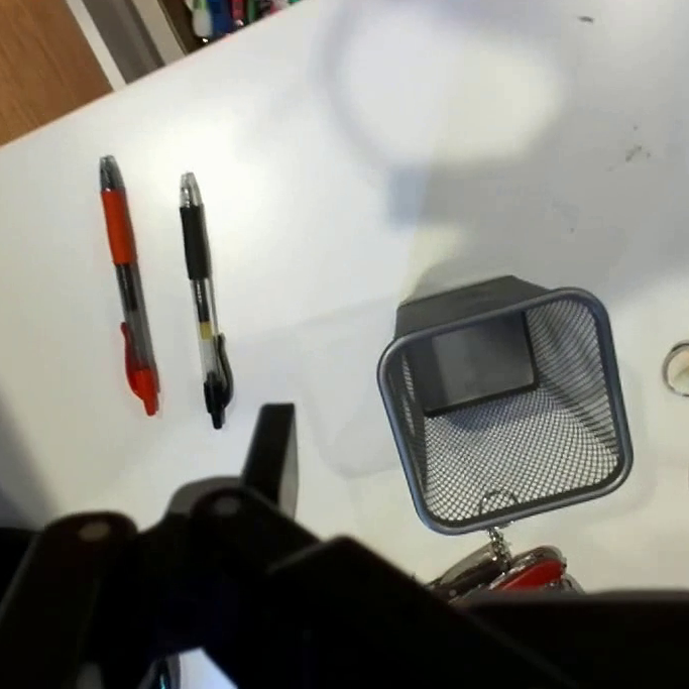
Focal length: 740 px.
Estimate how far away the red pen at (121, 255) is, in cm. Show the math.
True size ~ 14.3 cm
Edge pixels: (105, 156), (149, 415)
Apparent size = sqrt((149 - 105)**2 + (415 - 156)**2) = 263 px
Distance = focal length * true size / apparent size = 740 * 14.3 / 263 = 40.2 cm
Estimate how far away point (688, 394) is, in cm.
43.0
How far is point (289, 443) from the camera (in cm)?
14.0
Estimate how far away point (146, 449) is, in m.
0.436
